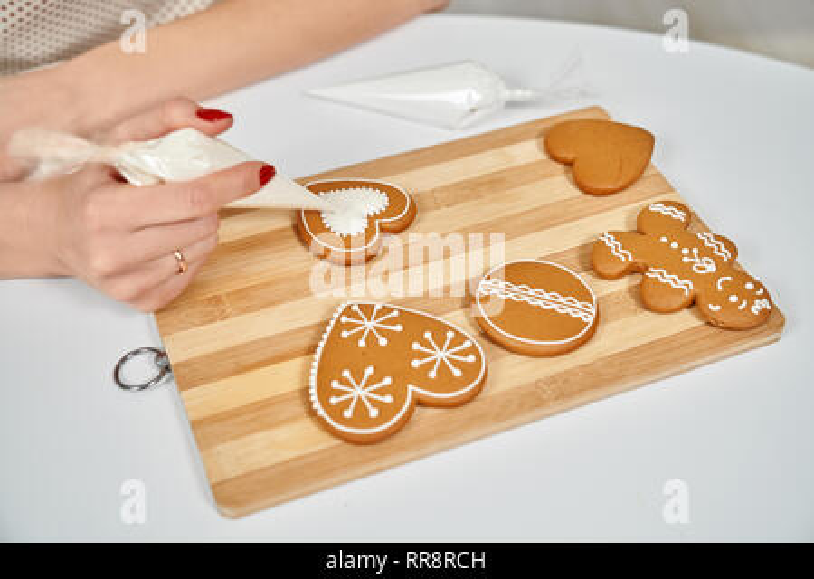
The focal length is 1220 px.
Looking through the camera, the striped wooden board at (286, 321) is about 70 centimetres away.
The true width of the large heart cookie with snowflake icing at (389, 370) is 10 centimetres.
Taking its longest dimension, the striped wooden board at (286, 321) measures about 32 centimetres.
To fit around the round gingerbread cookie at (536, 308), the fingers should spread 7 centimetres.
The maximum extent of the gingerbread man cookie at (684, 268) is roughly 10 centimetres.
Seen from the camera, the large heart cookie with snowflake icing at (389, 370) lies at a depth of 66 centimetres.
